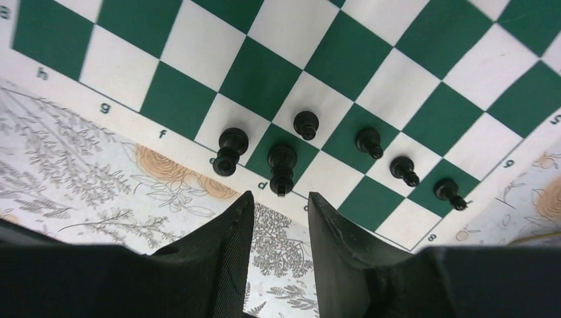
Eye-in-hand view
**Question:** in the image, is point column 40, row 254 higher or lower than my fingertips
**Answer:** lower

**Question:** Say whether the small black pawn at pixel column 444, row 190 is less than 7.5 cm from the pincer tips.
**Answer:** no

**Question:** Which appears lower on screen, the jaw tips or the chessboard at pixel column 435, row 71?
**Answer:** the jaw tips

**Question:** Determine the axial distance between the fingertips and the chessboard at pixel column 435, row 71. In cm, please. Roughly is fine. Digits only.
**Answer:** 7

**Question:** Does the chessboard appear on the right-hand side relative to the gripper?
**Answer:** yes

